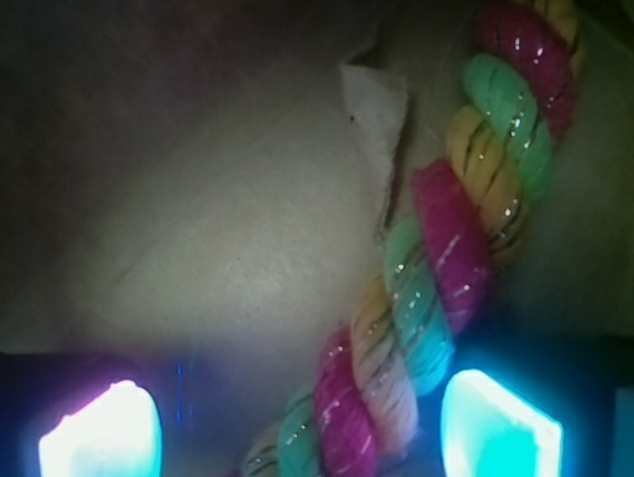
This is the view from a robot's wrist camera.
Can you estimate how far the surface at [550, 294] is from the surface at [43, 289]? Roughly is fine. Looks like 90 millimetres.
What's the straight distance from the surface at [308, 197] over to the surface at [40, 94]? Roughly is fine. It comes to 52 millimetres.
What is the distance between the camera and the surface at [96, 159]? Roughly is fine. Looks like 68 millimetres.
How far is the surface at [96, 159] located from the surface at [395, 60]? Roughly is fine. Best guess: 55 millimetres.
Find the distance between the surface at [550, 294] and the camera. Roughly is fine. It's about 68 millimetres away.
